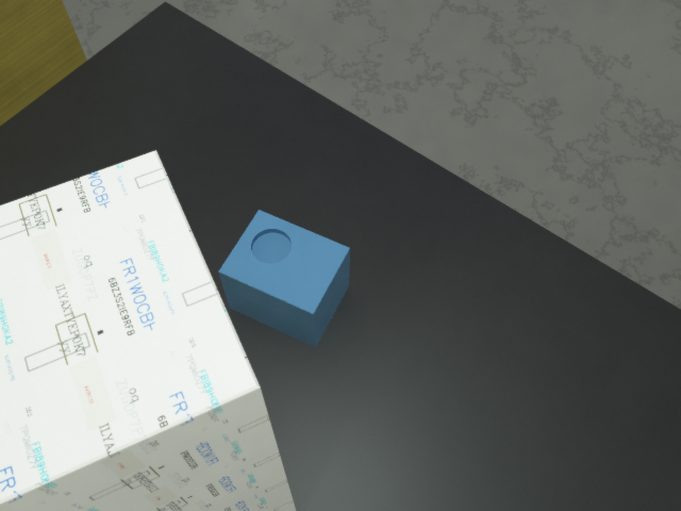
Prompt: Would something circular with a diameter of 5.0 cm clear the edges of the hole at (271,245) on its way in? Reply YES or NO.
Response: NO

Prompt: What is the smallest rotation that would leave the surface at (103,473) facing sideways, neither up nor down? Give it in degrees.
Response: approximately 0 deg

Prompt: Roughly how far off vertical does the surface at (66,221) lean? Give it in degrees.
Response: approximately 90 deg

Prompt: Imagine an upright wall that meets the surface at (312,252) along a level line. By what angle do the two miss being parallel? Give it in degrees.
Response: approximately 90 deg

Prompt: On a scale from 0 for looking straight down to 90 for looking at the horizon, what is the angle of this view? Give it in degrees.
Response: approximately 30 deg

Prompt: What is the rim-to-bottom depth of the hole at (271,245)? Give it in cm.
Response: approximately 0.5 cm

